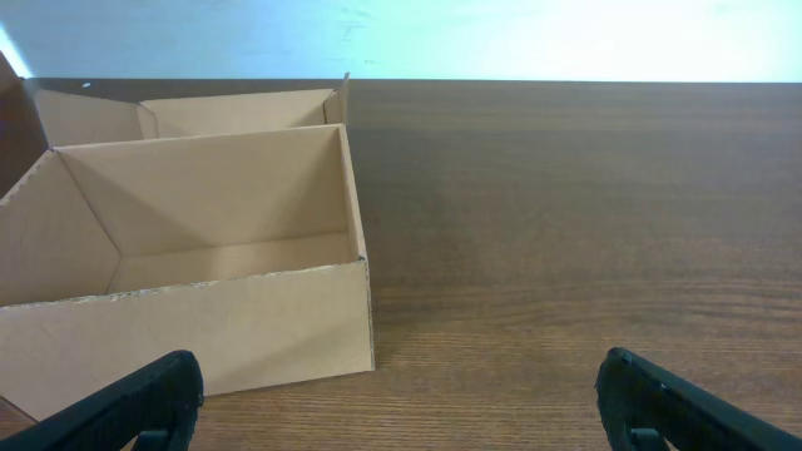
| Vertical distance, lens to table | 238 mm |
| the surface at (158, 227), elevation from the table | 29 mm |
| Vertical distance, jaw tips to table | 149 mm |
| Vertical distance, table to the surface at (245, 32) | 63 mm |
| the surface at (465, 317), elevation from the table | 0 mm |
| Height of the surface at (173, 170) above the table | 76 mm |
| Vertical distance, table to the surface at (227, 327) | 69 mm |
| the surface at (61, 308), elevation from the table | 95 mm |
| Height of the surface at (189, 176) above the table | 70 mm |
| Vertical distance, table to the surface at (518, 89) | 0 mm |
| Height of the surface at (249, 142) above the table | 93 mm |
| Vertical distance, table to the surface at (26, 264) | 65 mm |
